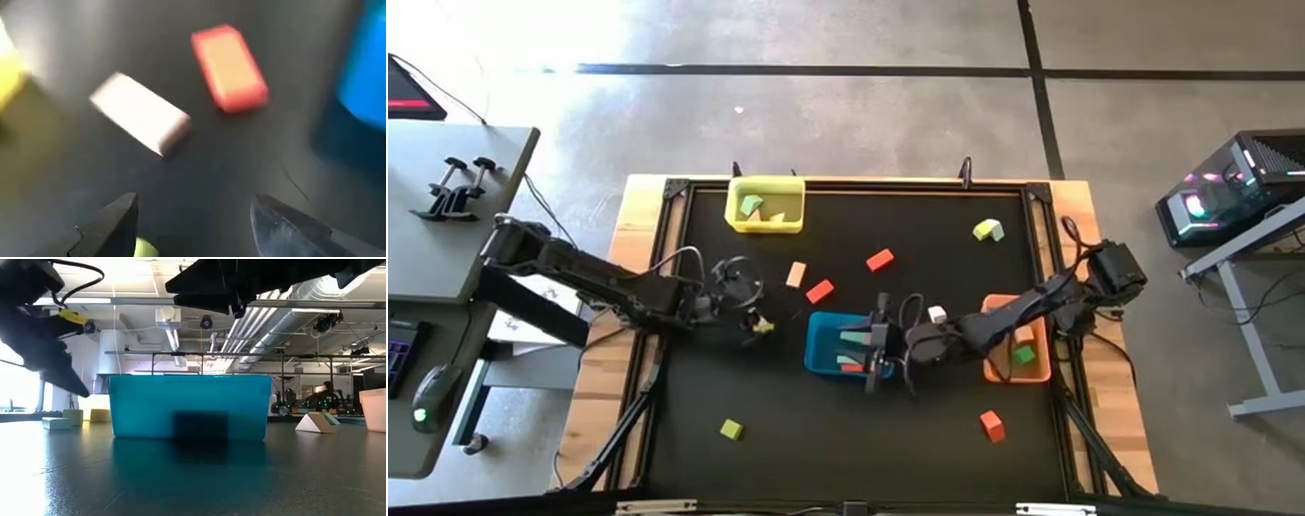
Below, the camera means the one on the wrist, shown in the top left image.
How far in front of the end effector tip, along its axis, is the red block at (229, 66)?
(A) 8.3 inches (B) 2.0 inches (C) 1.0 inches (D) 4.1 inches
(D) 4.1 inches
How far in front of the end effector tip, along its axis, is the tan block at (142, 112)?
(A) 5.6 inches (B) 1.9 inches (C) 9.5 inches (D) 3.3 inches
(D) 3.3 inches
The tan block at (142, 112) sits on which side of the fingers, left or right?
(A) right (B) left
(B) left
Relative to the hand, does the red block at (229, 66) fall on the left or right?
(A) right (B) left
(A) right
